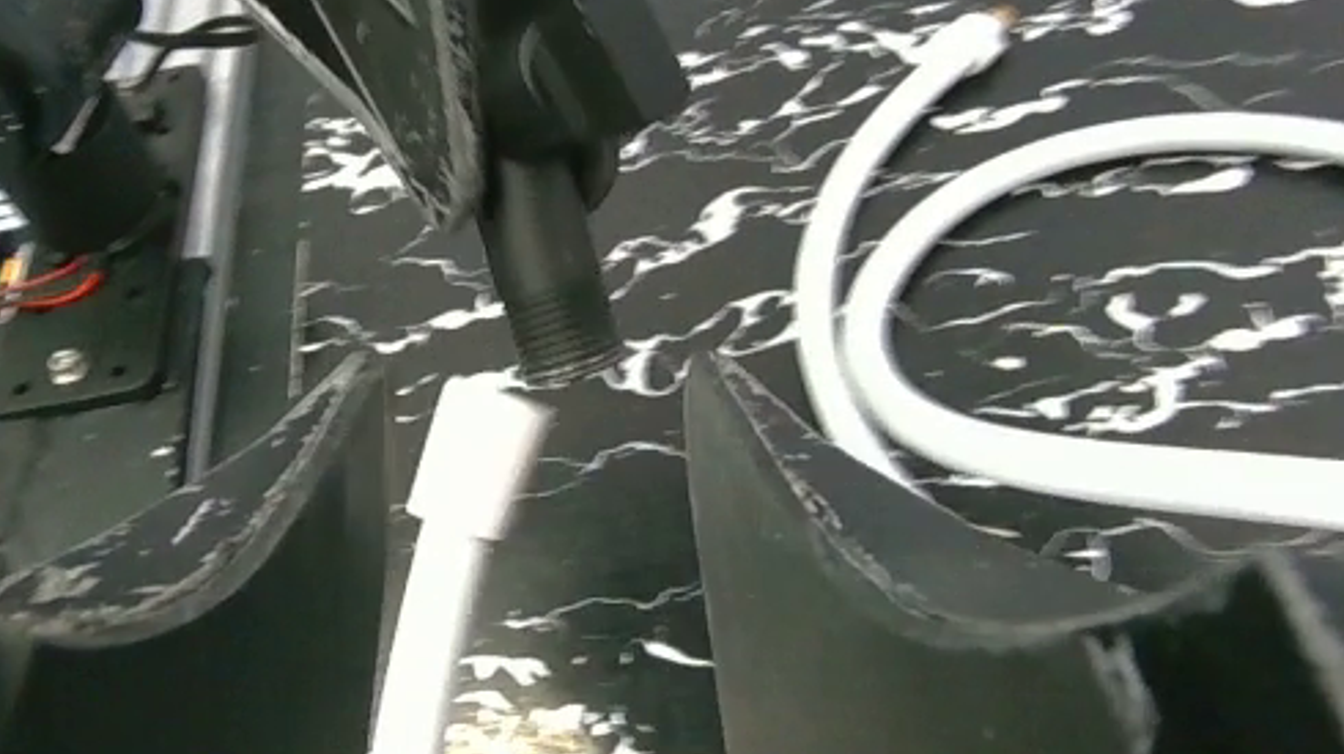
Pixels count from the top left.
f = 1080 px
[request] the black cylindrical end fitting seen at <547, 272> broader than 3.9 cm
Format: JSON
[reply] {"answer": false}
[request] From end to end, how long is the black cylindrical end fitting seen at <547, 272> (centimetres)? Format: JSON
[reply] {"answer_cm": 4.0}
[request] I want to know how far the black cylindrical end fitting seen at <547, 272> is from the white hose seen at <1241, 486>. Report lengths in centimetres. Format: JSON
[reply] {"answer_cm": 16.3}
